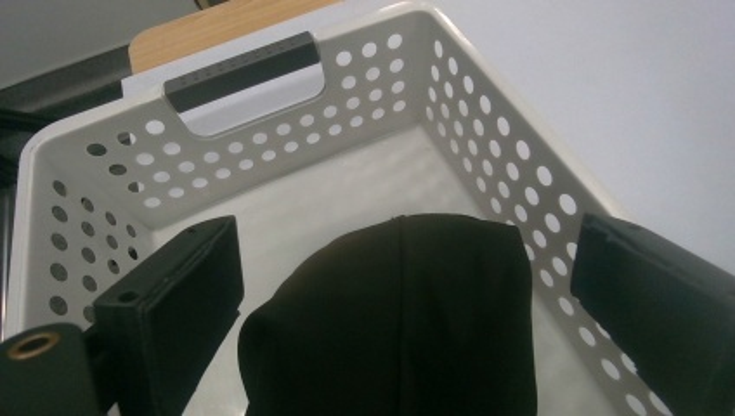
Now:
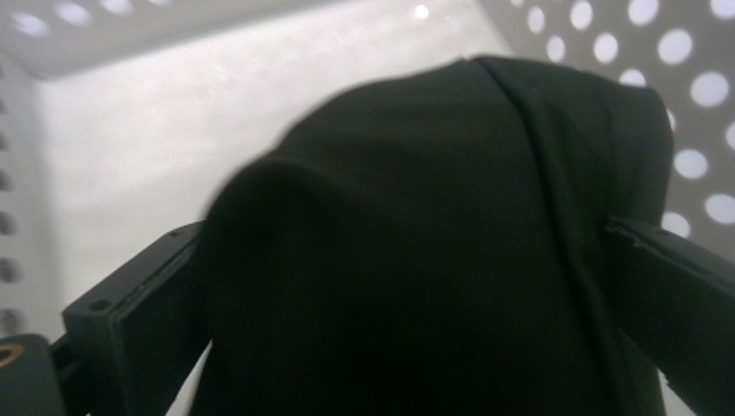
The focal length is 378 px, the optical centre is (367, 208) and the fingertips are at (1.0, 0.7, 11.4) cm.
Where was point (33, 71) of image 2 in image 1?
[150, 226]
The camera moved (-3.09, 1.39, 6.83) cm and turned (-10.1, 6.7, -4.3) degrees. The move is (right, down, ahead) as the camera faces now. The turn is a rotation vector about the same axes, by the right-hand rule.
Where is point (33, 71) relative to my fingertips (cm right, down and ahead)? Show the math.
Match in image 1: (150, 226)
Lens distortion: small
Corrected for the turn = (150, 226) rotated by (10.1, -6.7, 4.3) degrees = (85, 138)
Disparity in y = 138 − 71 = 67 px
Pixels from centre = 138 − 208 = -70 px
Depth = (focal length × move down − pixels from centre × move ahead) ÷ disparity = (378 × 1.39 − (-70) × 6.83) ÷ 67 = (525.42 − (-478.1)) ÷ 67 = 1003.52 ÷ 67 = 15.0 cm
Right of the camera = (x − centre x) × depth ÷ focal length = (33 − 367) × 15.0 ÷ 378 = -13.3 cm
Down from the camera = (y − centre y) × depth ÷ focal length = (71 − 208) × 15.0 ÷ 378 = -5.4 cm
Offset = (right, down, depth) − fingertips = (-13.3, -5.4, 15.0) − (1.0, 0.7, 11.4) = (-14.3, -6.1, 3.6) cm
If I closed now, would that point be between the fingertips? no
